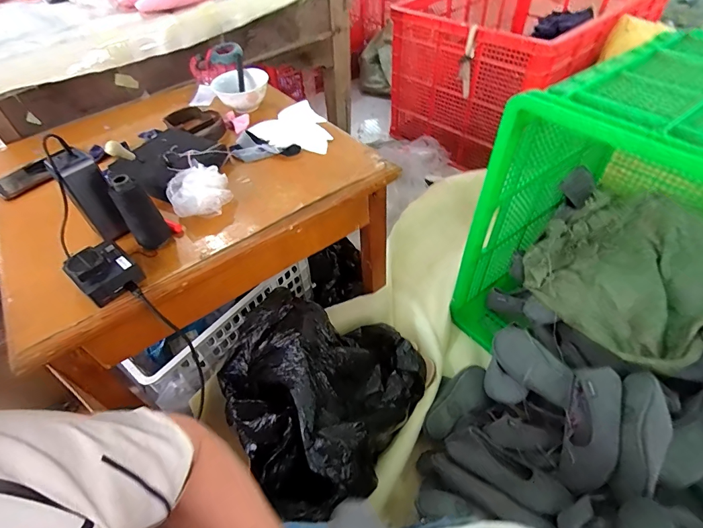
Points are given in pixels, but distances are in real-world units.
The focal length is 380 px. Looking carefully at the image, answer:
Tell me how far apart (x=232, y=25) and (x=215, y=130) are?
403mm

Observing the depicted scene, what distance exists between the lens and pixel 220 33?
0.955m

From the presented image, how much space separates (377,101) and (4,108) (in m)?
1.683

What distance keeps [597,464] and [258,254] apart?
2.447ft

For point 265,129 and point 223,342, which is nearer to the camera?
point 265,129

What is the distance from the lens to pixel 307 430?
57.3 cm

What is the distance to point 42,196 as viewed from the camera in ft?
2.256

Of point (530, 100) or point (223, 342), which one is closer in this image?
point (530, 100)

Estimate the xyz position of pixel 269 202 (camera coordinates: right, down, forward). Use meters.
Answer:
(-0.137, -0.102, 0.624)

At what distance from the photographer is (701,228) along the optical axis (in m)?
0.924

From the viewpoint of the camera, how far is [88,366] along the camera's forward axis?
0.532 metres

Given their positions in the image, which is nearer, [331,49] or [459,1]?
[331,49]

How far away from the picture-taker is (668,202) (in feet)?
3.225

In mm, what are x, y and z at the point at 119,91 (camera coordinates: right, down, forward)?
(-573, -427, 921)

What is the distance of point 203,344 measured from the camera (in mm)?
840

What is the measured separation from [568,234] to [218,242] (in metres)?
0.862

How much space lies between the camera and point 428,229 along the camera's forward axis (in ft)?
4.269

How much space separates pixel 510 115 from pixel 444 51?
33.97 inches

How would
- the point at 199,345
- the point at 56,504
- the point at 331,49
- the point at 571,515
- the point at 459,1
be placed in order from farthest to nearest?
the point at 459,1
the point at 331,49
the point at 199,345
the point at 571,515
the point at 56,504

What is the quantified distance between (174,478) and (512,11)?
7.844ft

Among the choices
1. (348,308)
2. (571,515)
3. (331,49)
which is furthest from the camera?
(331,49)

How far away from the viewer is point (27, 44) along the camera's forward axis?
0.805m

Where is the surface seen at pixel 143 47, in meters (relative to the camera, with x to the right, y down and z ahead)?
(-0.493, -0.511, 0.884)
